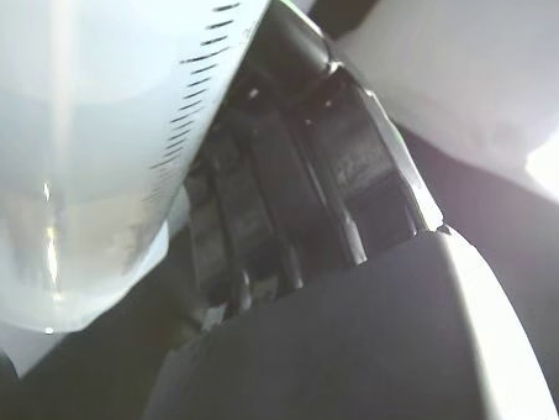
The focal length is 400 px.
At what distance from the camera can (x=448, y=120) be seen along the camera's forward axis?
0.52 meters

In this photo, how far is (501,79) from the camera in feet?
1.51

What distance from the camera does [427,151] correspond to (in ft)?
1.85

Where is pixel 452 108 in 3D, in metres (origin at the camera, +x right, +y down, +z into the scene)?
(0.213, -0.126, 0.509)

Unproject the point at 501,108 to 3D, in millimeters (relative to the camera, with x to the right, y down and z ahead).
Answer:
(260, -119, 483)

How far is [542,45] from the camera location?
41.9cm

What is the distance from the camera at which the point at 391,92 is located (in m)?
0.53

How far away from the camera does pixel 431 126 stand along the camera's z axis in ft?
1.77

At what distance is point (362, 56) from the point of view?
0.51 m

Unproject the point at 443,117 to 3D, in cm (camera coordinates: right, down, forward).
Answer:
(20.8, -11.7, 52.2)

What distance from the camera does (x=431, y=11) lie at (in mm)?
444

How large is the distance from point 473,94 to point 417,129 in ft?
0.26

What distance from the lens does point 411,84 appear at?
50.8cm
